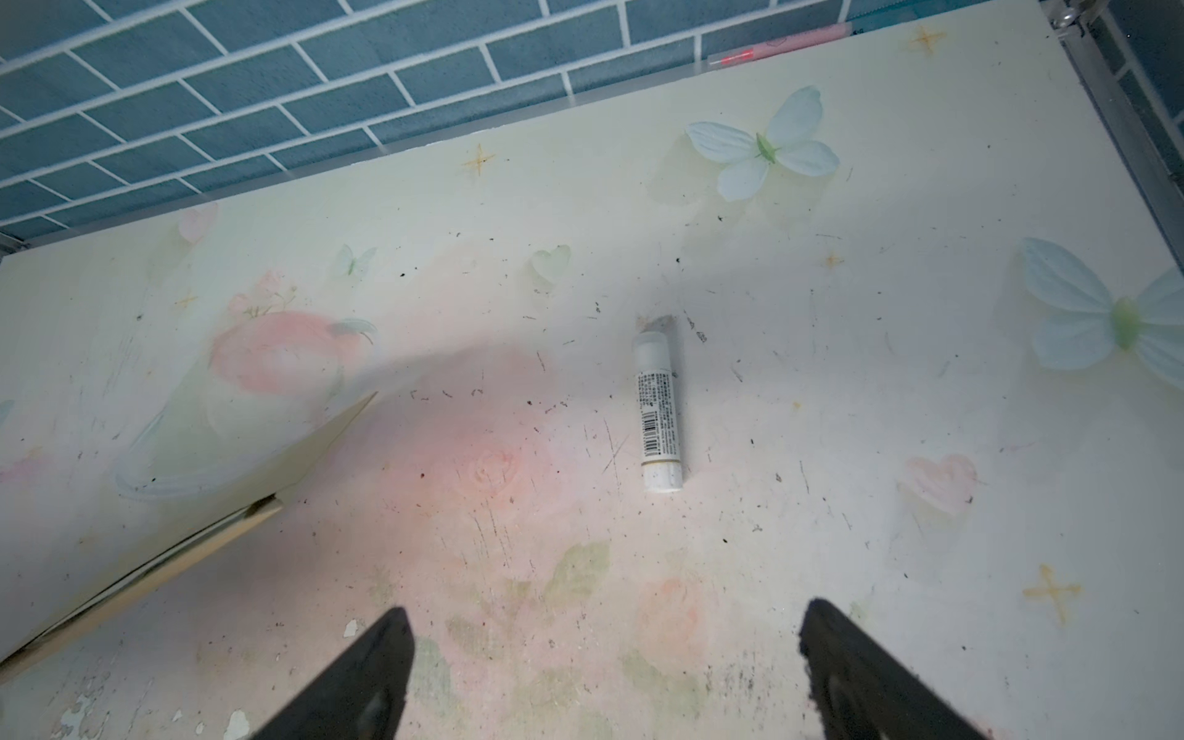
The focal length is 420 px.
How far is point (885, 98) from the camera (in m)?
0.32
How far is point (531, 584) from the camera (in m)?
0.27
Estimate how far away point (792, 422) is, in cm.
26.9
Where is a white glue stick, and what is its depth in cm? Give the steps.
Location: (660, 411)
Endpoints: (651, 329), (664, 493)
Size in pixels = sqrt((664 - 651)^2 + (493 - 329)^2) = 165 px
Physical size: about 10.0 cm
Depth = focal length * physical size / size in pixels = 420 * 10.0 / 165 = 25.5 cm
